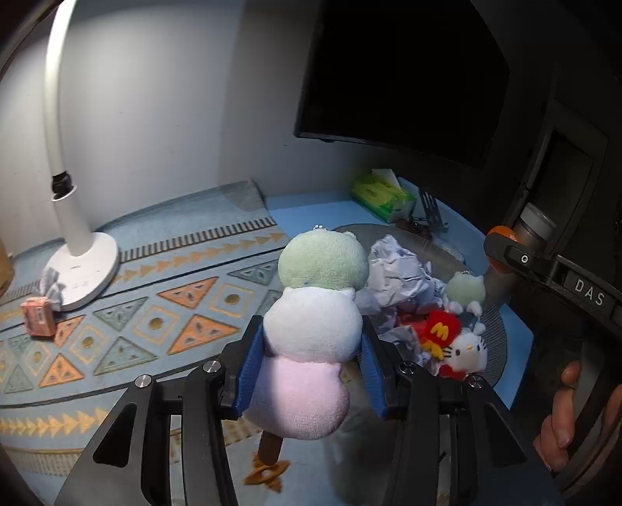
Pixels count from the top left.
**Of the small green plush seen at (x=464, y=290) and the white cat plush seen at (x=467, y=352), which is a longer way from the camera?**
small green plush

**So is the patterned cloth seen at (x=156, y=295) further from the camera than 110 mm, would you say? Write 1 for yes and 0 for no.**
1

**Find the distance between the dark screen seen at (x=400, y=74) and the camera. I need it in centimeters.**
32.0

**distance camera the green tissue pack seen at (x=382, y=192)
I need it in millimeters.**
510

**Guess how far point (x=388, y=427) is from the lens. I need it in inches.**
7.4

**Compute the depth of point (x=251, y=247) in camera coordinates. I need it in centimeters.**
36.1

